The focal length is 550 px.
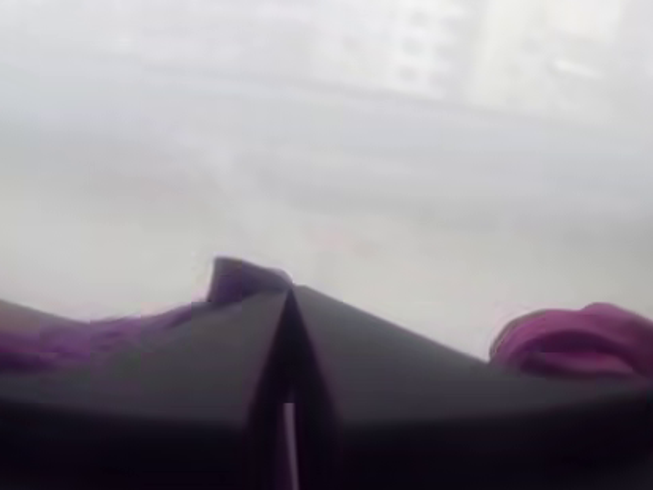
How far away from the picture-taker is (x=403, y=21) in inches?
19.66

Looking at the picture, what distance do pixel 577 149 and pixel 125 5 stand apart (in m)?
0.523

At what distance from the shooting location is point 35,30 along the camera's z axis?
1.761ft

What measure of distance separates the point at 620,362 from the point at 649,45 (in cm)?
36.7

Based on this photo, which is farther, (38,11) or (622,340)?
(38,11)

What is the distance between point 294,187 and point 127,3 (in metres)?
0.286

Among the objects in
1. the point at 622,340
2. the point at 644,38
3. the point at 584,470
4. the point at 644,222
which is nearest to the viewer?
the point at 584,470

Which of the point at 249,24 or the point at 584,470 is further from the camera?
the point at 249,24

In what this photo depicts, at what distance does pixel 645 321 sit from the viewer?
1.021 feet

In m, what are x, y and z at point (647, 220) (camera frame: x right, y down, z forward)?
(0.403, -0.016, 0.597)

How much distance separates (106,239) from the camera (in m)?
0.701

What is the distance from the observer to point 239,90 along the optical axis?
56.8 centimetres

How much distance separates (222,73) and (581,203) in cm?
44.1

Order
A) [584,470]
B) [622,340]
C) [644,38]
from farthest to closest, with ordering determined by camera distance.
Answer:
[644,38]
[622,340]
[584,470]

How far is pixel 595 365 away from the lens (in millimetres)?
283

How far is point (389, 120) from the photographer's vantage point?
573 mm

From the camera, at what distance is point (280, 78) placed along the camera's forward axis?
1.821 feet

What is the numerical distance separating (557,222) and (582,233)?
0.134ft

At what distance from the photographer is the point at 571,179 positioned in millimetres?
580

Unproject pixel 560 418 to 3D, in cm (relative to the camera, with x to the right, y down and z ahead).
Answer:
(1.9, 1.5, 4.1)

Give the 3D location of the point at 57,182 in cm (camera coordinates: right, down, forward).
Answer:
(-36.4, -7.6, 67.2)

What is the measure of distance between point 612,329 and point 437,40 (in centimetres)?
33.6

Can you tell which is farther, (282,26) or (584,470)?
(282,26)
